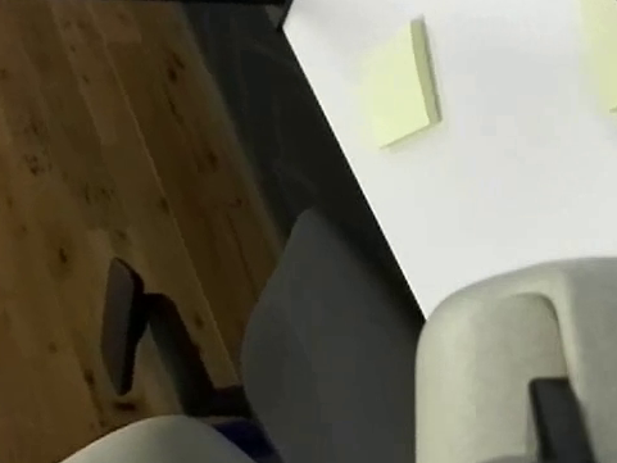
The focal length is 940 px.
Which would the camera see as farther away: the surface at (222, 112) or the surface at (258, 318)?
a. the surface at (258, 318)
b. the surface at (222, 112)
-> b
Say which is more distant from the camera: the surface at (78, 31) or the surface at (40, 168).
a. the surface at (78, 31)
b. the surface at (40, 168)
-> a
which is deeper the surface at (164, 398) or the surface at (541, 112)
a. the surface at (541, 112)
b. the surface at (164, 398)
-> b
